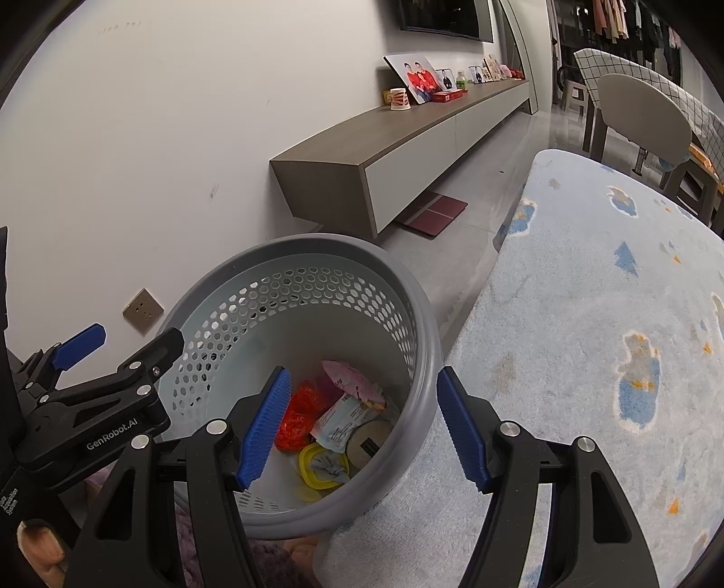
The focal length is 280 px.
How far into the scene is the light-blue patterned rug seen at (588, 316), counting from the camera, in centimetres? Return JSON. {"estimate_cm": 17.3}
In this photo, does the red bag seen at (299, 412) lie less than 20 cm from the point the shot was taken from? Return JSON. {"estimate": false}
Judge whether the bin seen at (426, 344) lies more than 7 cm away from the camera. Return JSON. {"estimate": true}
